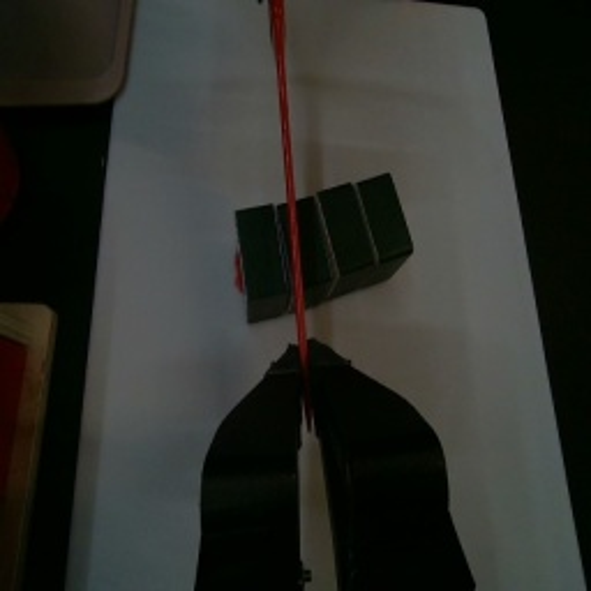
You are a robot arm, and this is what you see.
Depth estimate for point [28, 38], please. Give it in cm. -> approximately 22 cm
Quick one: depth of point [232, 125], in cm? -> approximately 22 cm
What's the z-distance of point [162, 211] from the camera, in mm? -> approximately 206 mm
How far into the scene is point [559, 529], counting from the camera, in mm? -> approximately 188 mm
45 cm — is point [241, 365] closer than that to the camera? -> yep
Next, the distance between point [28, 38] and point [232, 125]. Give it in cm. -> approximately 13 cm
